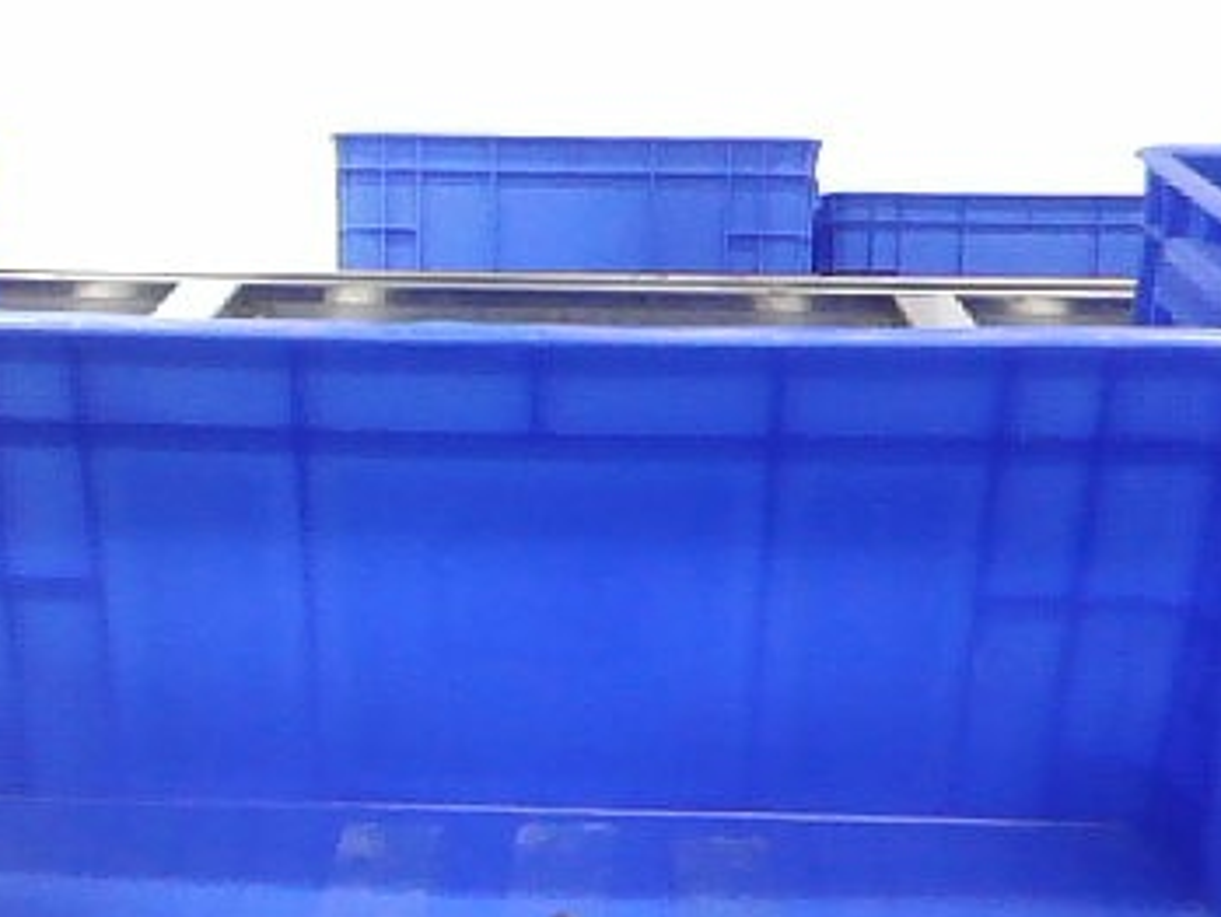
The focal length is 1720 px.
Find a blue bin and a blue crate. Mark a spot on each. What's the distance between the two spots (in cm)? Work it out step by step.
Blue bin: pixel (1093, 761), depth: about 54.3 cm
Blue crate: pixel (432, 201), depth: about 154.4 cm
Gap across the image: about 48.6 cm
Depth gap = 154.4 - 54.3 = 100.1 cm
Distance = sqrt(gap across the image^2 + depth gap^2) = sqrt(48.6^2 + 100.1^2) = 111.3 cm
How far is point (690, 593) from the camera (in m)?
0.524
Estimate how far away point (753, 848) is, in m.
0.541
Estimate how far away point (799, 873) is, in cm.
53.0
